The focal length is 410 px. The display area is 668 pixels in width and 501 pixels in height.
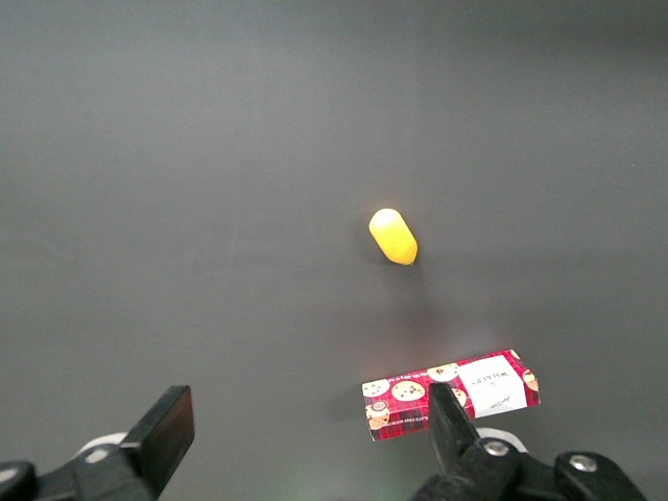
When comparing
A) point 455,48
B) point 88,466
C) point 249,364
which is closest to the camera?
point 88,466

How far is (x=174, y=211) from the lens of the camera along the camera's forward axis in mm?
572

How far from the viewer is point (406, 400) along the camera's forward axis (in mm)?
576

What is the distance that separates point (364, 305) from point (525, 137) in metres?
0.325

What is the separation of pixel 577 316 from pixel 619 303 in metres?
0.065

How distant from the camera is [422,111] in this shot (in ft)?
1.782

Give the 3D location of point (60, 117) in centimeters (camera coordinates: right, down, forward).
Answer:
(-37.4, -18.7, 54.3)

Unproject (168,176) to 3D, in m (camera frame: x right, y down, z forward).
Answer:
(-0.234, -0.110, 0.561)

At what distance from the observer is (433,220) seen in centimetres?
57.7

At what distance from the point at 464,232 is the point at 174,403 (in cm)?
51.8

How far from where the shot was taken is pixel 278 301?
0.601 metres

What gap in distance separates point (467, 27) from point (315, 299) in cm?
41.8

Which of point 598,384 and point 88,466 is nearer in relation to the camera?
point 88,466

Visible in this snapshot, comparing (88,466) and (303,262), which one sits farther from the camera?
(303,262)

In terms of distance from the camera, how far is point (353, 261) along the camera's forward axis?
0.590 m

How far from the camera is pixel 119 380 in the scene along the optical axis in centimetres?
62.5

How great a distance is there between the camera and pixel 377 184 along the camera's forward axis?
0.565m

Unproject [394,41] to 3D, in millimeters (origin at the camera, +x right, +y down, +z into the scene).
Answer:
(74, -278, 522)

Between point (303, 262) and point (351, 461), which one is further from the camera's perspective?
point (351, 461)

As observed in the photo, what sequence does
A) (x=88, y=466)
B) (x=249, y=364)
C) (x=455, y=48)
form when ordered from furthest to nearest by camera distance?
(x=249, y=364)
(x=455, y=48)
(x=88, y=466)

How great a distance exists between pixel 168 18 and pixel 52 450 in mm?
679

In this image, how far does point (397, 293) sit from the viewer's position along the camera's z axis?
0.600 metres

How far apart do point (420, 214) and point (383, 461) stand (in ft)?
1.326
